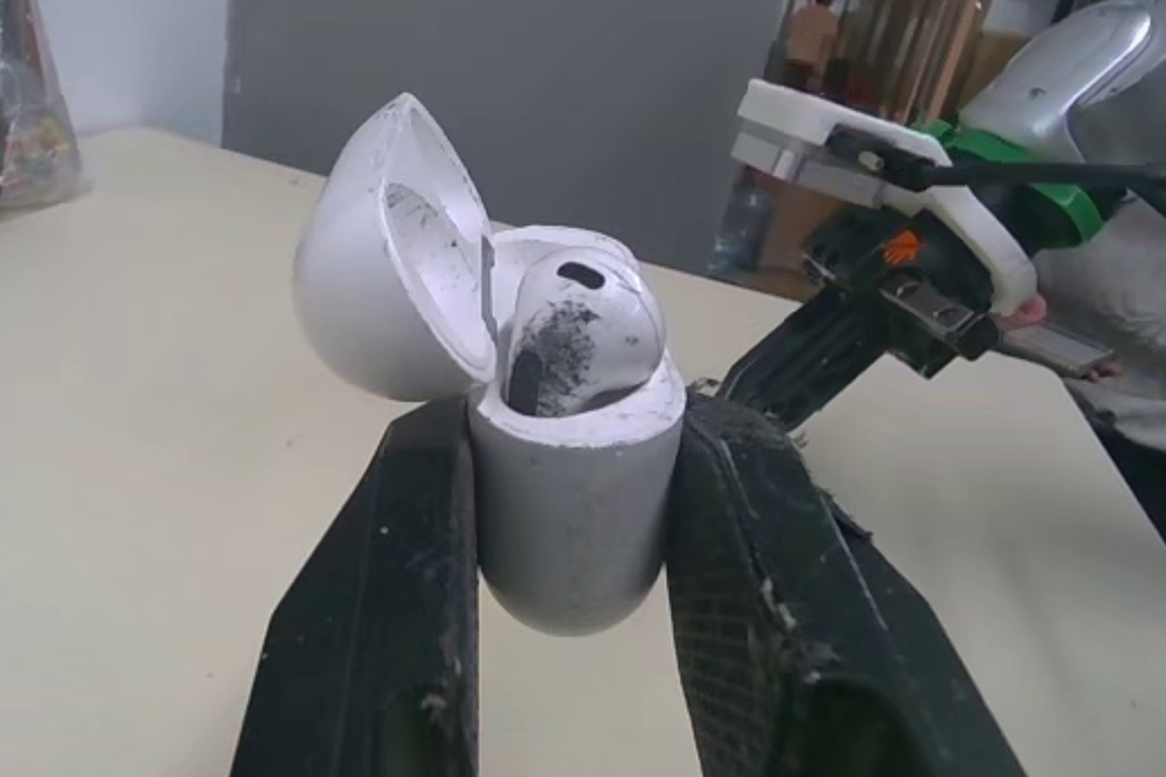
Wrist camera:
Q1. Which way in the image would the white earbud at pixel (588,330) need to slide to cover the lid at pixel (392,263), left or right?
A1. left

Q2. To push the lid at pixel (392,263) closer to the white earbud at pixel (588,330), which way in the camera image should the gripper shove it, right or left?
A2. right

